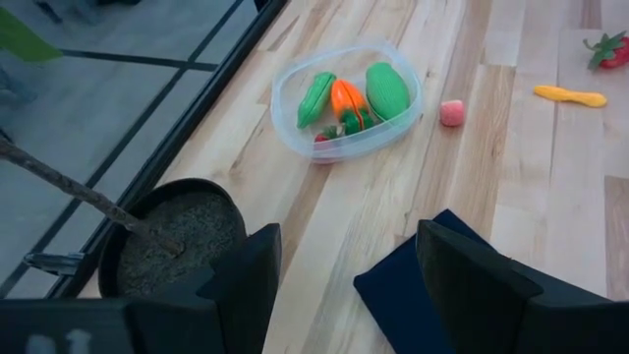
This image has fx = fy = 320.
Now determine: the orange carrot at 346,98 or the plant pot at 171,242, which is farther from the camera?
the orange carrot
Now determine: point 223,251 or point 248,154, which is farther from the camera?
point 248,154
